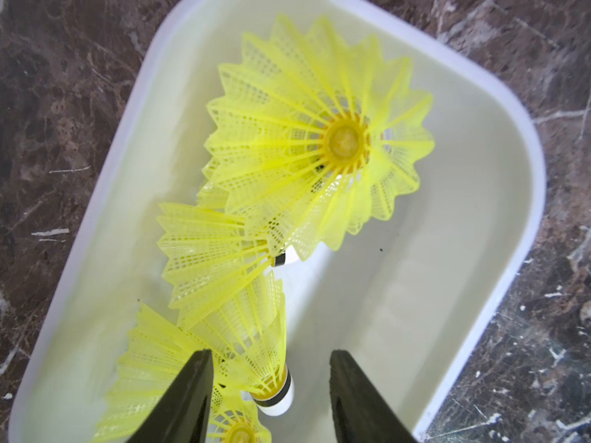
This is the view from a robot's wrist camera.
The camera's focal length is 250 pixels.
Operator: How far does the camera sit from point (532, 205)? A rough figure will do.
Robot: 105 mm
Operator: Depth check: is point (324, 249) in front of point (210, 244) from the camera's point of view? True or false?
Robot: False
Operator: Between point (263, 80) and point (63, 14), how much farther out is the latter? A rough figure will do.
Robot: 48 mm
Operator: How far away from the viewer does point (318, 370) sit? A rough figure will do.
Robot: 169 mm
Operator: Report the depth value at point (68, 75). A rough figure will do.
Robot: 143 mm
